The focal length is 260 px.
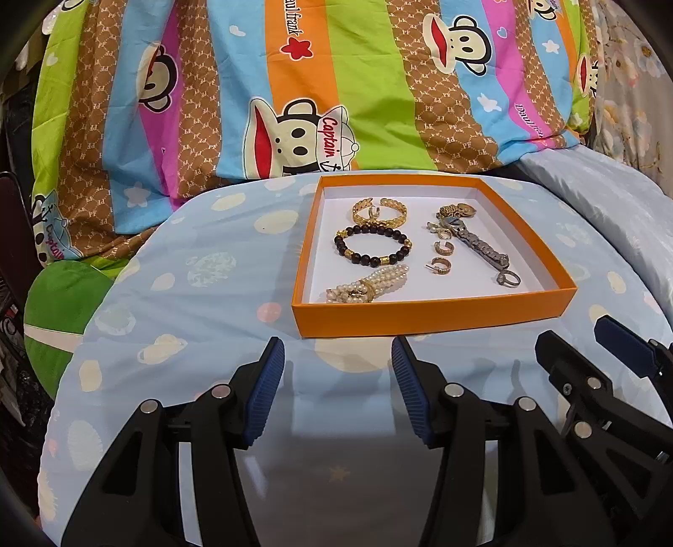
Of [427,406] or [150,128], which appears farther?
[150,128]

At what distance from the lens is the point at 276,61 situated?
0.37 meters

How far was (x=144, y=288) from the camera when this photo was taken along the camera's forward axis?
0.695 ft

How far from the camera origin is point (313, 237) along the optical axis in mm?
223

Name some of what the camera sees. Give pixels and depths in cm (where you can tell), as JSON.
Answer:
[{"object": "gold cuff", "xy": [380, 211], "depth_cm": 28.1}, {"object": "striped monkey-print quilt", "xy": [337, 84], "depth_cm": 40.4}, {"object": "dark bead bracelet", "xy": [372, 246]}, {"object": "green cushion", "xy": [59, 303]}, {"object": "ring", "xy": [510, 279]}, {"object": "orange box", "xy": [429, 314], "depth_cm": 14.3}]

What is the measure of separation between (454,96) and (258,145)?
0.41m

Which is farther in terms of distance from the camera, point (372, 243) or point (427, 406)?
point (372, 243)

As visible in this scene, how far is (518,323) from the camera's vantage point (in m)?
0.15

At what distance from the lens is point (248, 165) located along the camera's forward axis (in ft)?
1.41

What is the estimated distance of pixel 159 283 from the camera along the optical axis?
0.21m

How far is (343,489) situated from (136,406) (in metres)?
0.14

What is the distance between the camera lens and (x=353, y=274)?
20.5 centimetres

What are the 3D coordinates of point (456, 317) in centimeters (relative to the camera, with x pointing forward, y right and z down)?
(14.4, 7.3, 2.7)

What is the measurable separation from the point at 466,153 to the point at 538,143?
0.735 ft

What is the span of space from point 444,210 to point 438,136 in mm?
259

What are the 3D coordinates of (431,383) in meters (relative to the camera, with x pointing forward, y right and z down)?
(0.078, 0.032, 0.037)

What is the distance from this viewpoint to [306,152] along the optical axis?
16.66 inches

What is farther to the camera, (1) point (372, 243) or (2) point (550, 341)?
(1) point (372, 243)
